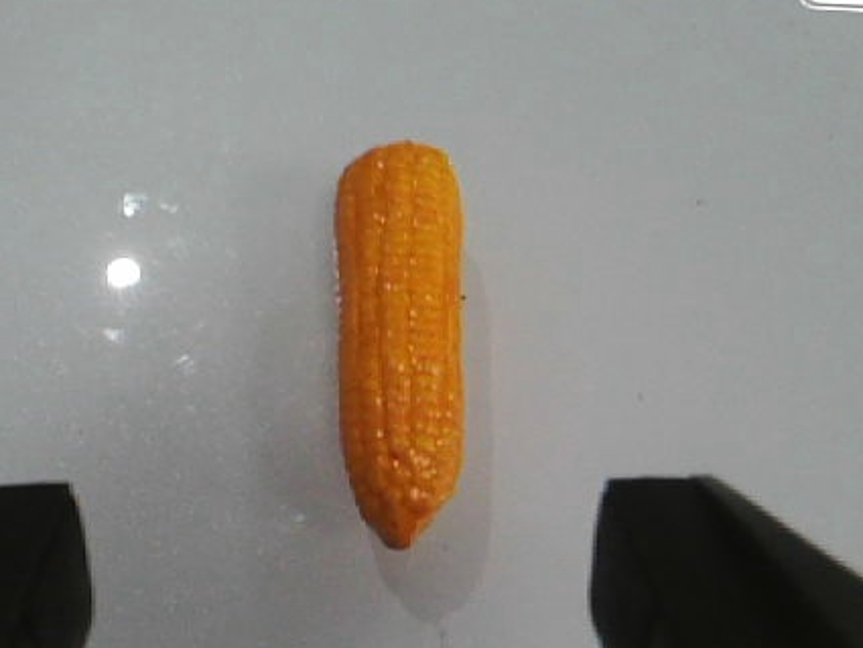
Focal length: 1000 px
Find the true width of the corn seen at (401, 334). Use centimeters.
Probably around 3.9 cm.

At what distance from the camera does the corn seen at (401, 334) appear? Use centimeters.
I'd say 31.2 cm.

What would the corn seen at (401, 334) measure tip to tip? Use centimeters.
13.5 cm end to end.

